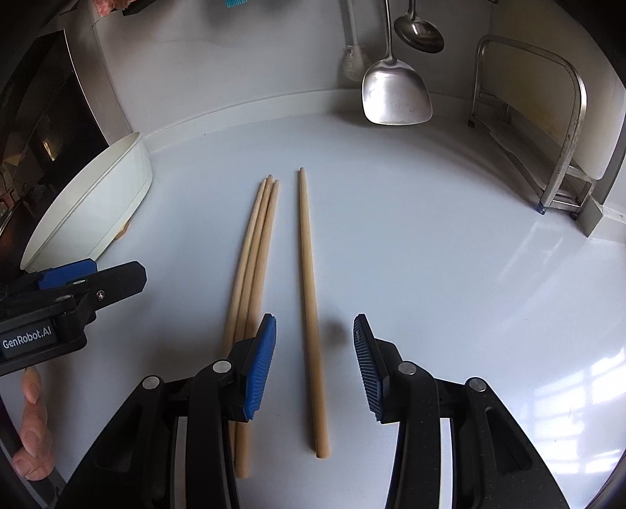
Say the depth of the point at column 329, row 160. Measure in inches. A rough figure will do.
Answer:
approx. 9 inches
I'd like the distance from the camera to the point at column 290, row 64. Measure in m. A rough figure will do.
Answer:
approx. 0.28 meters
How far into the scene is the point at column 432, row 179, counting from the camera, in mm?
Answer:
approx. 203 millimeters
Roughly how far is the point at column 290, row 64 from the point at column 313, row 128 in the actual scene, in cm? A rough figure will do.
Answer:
approx. 13 centimeters
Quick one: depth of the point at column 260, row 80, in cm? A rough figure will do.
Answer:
approx. 30 centimeters
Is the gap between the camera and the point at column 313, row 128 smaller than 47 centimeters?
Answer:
yes
